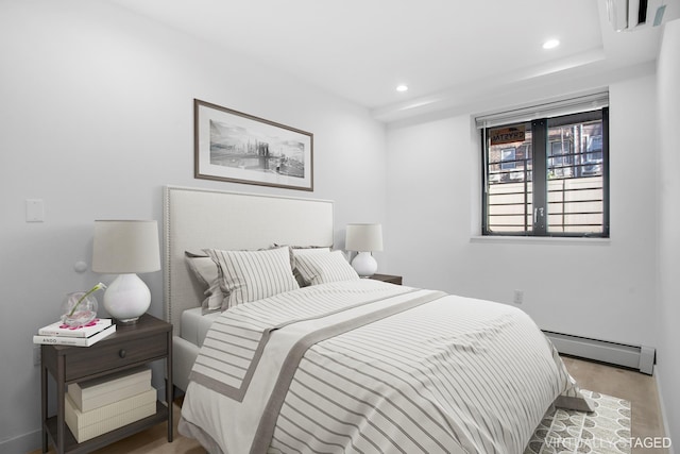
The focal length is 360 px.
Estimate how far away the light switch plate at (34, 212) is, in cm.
192.9
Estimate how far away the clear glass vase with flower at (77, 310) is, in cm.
177.4
